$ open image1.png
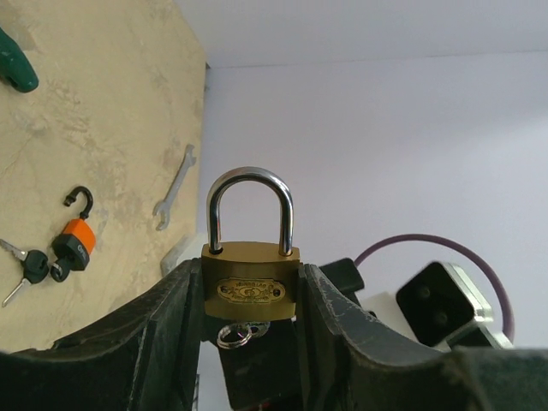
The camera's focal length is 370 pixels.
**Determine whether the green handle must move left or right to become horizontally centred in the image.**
right

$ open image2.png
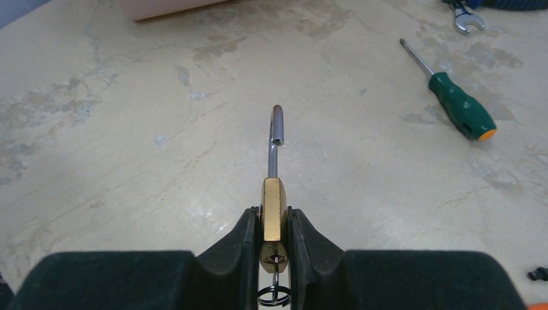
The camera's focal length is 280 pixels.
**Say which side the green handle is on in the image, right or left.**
right

